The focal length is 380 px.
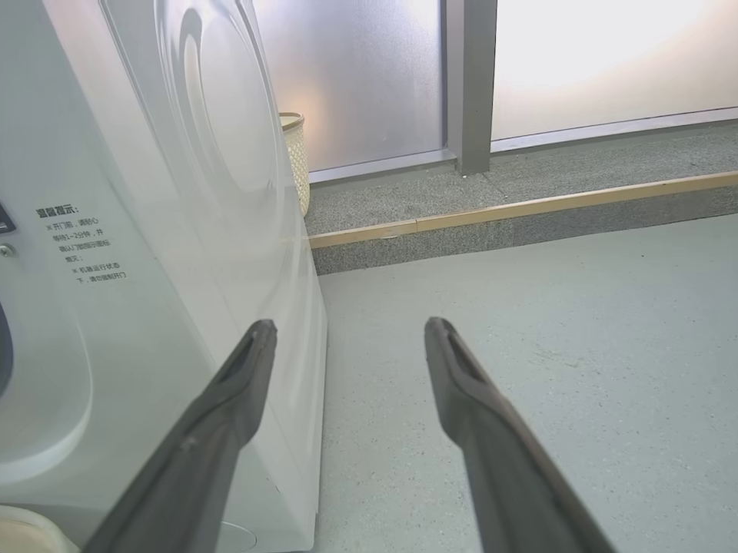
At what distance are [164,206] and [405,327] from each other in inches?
24.86

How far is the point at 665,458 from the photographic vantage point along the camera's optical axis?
0.526m

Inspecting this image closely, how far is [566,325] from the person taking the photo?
0.756 meters

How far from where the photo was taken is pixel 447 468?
549 millimetres

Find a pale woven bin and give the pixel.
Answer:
[296, 161]

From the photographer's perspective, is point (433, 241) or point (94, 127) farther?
point (433, 241)

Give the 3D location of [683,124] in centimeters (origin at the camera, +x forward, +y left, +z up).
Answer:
(113.2, -93.5, 45.2)

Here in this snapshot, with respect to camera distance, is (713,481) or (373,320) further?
(373,320)

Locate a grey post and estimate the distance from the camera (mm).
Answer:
[467, 84], 973 mm

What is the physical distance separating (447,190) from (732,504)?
0.806 metres

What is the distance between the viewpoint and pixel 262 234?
0.417 metres

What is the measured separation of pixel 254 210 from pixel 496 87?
94.5cm

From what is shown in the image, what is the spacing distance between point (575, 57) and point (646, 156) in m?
0.335

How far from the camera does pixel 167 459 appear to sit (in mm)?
63

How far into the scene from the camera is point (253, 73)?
1.472 feet

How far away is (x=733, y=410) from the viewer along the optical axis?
568 mm

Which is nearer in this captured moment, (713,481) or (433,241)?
(713,481)

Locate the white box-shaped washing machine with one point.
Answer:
[167, 230]

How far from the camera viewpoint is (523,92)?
1.082 metres

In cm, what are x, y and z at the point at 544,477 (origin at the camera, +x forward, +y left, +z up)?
(6.5, -3.0, -3.4)

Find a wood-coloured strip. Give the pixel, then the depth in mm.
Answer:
(590, 200), 941 mm
